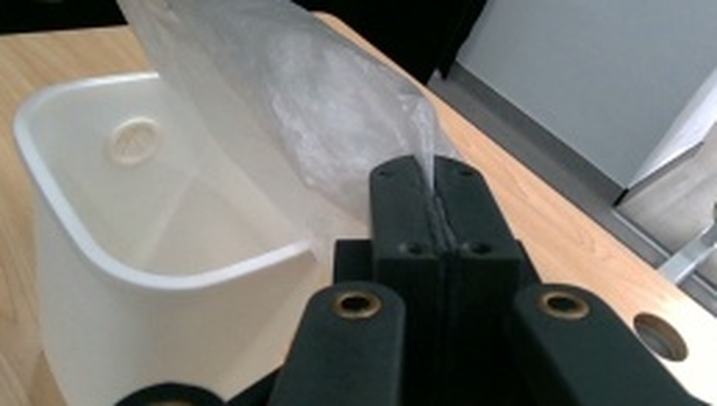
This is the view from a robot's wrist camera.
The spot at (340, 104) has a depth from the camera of 13.9 cm.
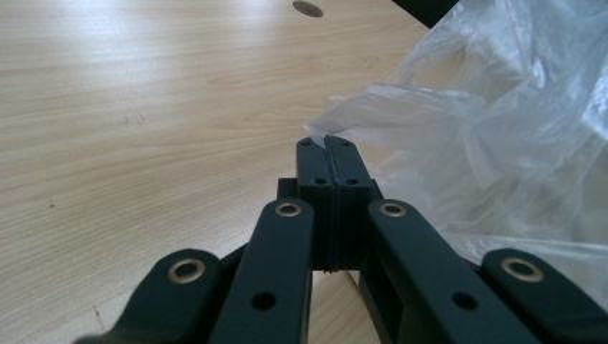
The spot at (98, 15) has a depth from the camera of 30.1 cm.
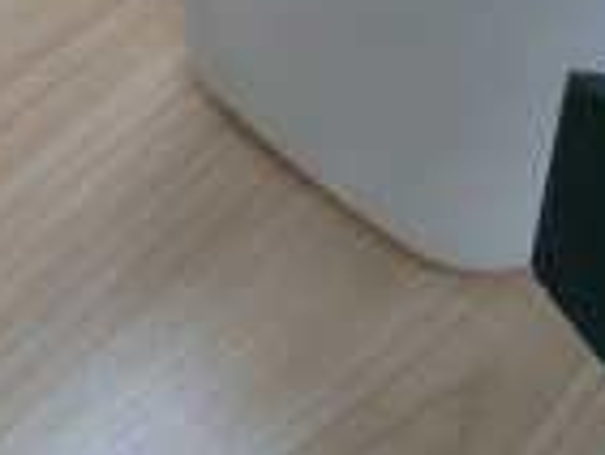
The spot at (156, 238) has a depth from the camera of 20.1 cm.
